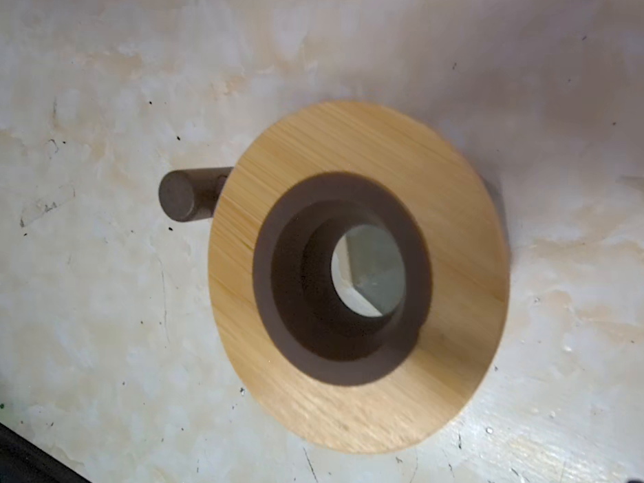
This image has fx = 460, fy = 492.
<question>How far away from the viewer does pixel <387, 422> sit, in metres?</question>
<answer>0.134 m</answer>
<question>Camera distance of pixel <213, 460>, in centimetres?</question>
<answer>31.9 cm</answer>
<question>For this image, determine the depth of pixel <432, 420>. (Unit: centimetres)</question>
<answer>12.7 cm</answer>
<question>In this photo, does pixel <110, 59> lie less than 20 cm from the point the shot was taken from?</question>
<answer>No</answer>
